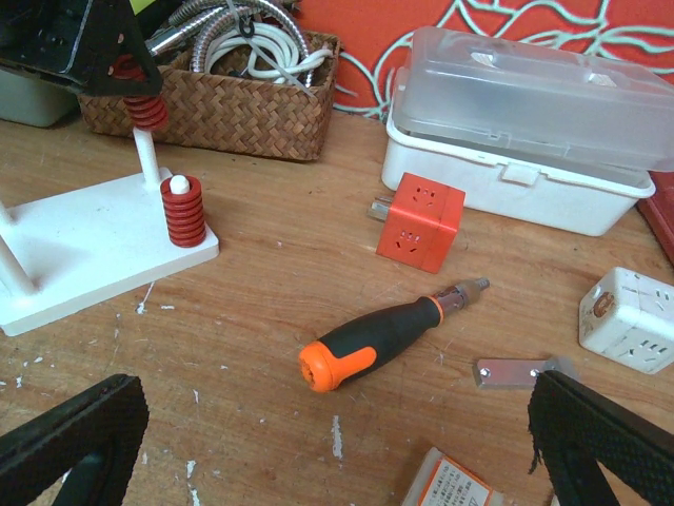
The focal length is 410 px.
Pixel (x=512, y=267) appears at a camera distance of 15.6 in.
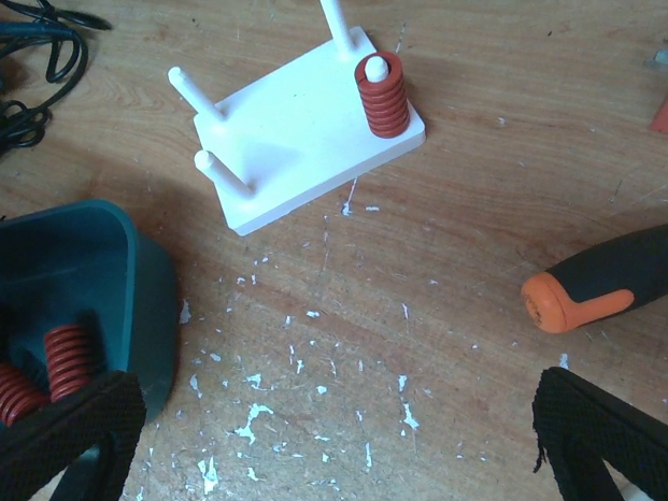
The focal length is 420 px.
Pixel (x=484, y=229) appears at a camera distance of 10.8 in.
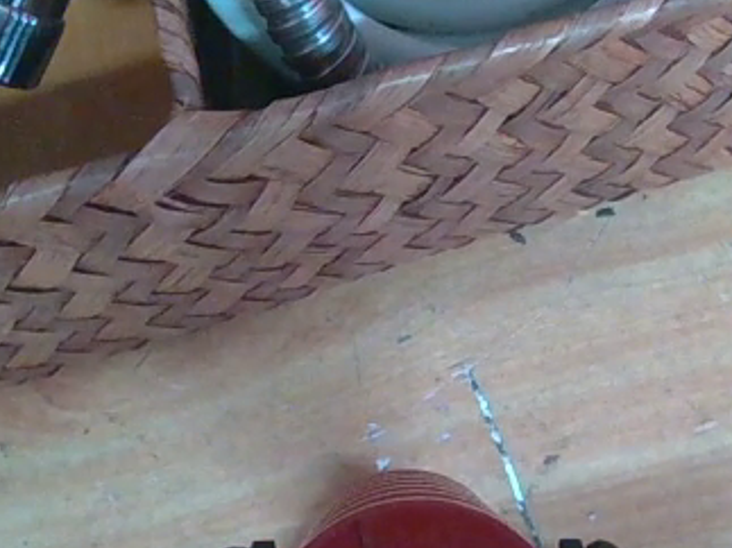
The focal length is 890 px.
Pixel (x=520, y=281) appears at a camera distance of 8.5 in.
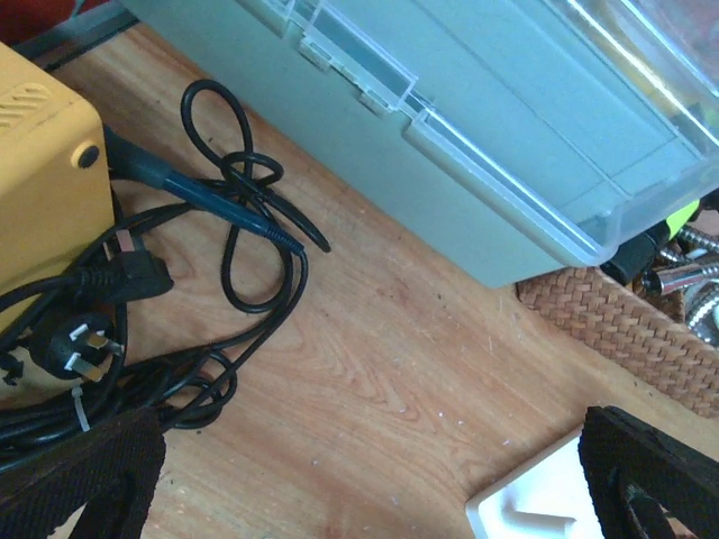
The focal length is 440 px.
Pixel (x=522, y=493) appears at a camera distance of 12.5 in.
